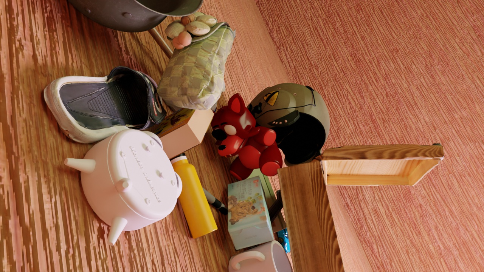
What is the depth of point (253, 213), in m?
0.674
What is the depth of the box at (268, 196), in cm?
89.6
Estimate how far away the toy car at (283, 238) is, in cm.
95.9
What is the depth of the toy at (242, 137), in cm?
78.6
